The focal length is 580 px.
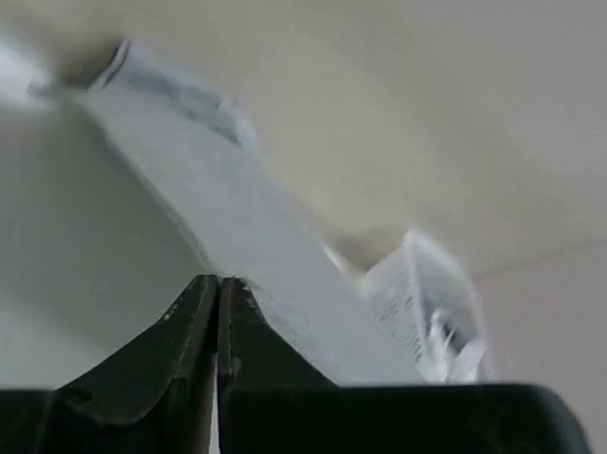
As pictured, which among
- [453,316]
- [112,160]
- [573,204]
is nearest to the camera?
[112,160]

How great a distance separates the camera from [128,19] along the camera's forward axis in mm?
514

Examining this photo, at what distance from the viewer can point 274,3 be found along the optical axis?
0.509 m

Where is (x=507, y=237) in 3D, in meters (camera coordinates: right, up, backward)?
(0.299, -0.015, -0.885)

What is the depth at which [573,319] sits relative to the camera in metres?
0.919

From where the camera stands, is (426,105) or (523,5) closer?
(523,5)

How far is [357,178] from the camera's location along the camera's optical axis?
0.746 metres

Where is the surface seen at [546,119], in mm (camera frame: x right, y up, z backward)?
(264, 118, -662)

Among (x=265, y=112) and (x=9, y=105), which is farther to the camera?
(x=265, y=112)

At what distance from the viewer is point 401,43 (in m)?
0.557

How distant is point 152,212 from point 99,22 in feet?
0.673

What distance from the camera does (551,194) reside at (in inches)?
31.21

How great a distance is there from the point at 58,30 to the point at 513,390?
573 mm

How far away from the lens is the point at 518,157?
71.9 cm

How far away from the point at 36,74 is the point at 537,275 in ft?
2.651

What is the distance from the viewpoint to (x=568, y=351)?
0.906 meters

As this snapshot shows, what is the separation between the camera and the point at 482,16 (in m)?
0.536

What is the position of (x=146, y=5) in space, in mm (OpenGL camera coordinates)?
(-142, 200, -501)

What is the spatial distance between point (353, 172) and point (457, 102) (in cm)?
15.8

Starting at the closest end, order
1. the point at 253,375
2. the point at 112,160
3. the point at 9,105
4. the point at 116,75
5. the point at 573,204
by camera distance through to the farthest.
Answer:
the point at 253,375 < the point at 9,105 < the point at 116,75 < the point at 112,160 < the point at 573,204

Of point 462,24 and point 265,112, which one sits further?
point 265,112

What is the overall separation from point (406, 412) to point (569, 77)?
0.649 meters

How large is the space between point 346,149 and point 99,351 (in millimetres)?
367
